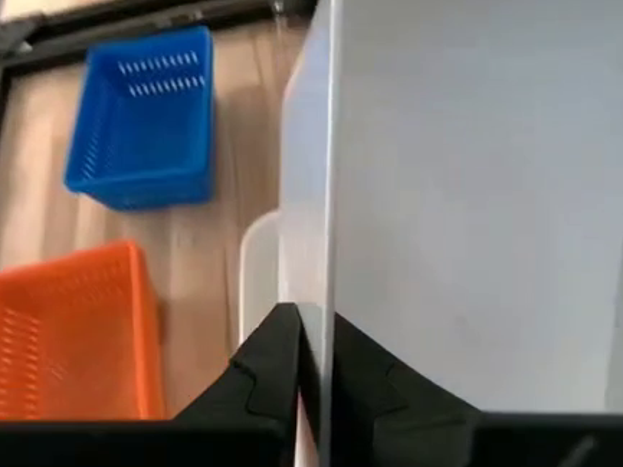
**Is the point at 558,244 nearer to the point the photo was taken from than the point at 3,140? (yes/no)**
Yes.

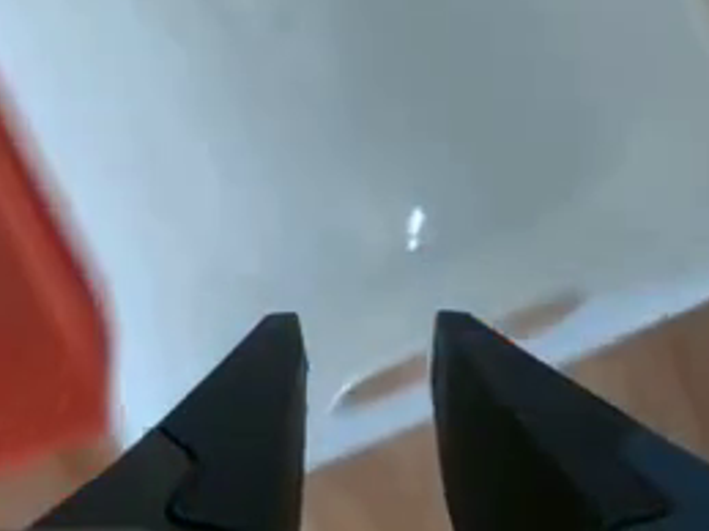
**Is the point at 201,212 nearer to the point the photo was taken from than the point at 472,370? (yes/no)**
No.

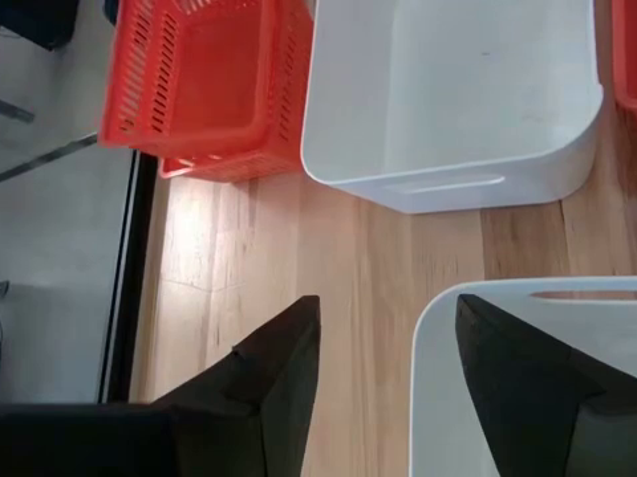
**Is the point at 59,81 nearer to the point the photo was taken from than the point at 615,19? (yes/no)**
No.

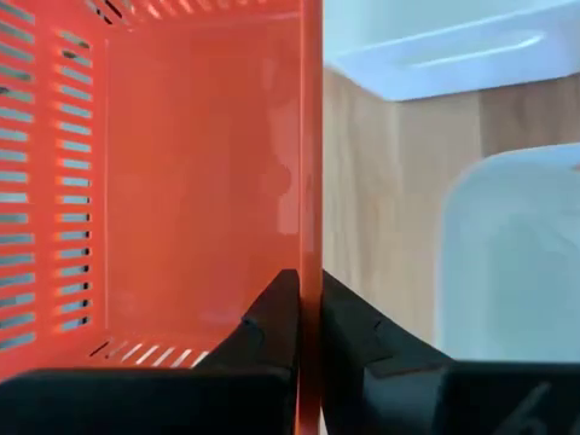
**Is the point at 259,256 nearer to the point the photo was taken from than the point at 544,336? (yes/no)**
Yes.

